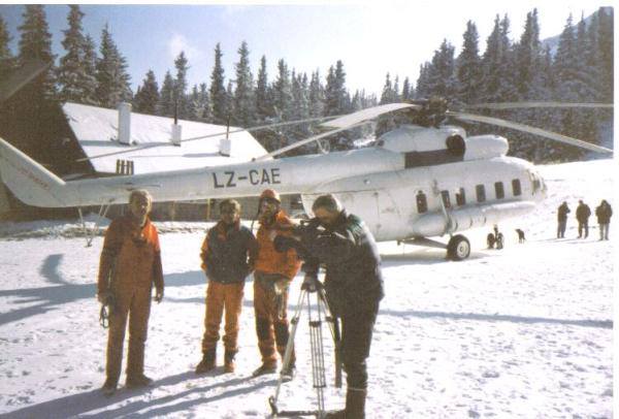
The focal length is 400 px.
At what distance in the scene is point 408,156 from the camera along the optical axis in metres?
11.8

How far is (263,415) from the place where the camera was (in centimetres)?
344

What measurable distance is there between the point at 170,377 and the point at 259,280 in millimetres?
1361

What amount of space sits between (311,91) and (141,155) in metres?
54.2

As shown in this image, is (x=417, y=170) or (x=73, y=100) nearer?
(x=417, y=170)

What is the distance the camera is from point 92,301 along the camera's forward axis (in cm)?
692

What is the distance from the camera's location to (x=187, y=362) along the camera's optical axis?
4562 mm

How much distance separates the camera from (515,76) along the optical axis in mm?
42594

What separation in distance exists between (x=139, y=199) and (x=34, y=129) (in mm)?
22711

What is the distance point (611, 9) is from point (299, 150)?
1569 inches

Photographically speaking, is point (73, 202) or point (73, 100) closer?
point (73, 202)

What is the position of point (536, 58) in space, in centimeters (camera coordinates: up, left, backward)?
(1630, -2453, -4284)

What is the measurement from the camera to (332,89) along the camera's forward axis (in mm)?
46344

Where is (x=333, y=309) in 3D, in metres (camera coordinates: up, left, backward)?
(-0.84, -0.20, -3.34)

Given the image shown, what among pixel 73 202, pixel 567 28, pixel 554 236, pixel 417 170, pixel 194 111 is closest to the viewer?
pixel 73 202

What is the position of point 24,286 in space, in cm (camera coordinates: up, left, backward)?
(-154, 572, -796)

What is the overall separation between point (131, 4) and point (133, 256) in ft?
13.7

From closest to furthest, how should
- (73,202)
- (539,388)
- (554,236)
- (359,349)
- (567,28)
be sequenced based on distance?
(359,349) → (539,388) → (73,202) → (554,236) → (567,28)

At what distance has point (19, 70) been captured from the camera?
10992 millimetres

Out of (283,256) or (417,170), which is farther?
(417,170)

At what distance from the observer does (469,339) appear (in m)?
5.27

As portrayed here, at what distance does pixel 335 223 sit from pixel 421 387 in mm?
1986

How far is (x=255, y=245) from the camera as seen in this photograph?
445 centimetres
